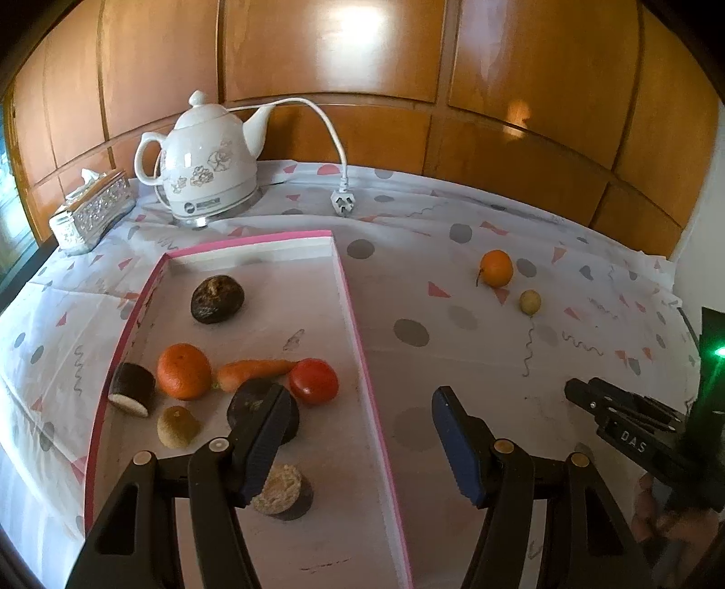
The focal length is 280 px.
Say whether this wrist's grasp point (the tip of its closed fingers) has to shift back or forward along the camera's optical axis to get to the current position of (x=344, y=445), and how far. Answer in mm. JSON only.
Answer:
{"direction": "forward", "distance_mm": 25}

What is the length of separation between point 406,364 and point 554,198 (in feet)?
1.58

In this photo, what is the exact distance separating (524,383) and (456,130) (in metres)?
0.40

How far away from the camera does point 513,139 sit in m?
0.35

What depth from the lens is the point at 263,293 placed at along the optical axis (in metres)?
0.24

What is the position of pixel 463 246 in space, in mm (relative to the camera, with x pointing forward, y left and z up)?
(325, -130, 87)

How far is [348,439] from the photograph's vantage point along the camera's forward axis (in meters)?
0.16

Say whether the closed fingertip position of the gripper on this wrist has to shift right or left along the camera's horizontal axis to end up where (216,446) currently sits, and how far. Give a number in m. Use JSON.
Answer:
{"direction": "left", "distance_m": 0.044}

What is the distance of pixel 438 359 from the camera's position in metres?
0.21

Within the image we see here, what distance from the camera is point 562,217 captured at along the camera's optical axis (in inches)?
16.96

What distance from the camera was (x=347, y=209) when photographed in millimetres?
364

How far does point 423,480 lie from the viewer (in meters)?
0.14

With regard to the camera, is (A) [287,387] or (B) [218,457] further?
(A) [287,387]

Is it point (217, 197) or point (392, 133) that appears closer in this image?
point (217, 197)

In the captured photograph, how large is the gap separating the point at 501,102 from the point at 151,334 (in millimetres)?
568

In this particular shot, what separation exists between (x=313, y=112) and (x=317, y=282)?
1.097 ft

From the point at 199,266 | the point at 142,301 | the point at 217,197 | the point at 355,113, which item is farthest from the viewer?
the point at 355,113

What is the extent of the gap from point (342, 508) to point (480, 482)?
100 mm

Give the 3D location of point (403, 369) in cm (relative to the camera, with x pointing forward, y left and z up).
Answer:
(19.8, -3.2, -4.0)

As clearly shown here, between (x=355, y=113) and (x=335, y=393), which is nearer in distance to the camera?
(x=335, y=393)

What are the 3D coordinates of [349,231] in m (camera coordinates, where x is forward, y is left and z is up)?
(0.310, 0.012, 0.096)

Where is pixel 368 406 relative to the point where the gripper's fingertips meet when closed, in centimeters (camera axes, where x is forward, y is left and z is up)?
(2.2, -0.5, -1.7)

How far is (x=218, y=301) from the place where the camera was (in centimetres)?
20.3

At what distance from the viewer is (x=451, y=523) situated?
0.12 metres

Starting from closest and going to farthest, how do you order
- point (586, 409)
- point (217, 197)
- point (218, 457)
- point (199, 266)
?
point (218, 457) → point (586, 409) → point (199, 266) → point (217, 197)

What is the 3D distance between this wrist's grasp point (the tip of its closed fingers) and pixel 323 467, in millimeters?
60

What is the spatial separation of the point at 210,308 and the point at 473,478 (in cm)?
21.0
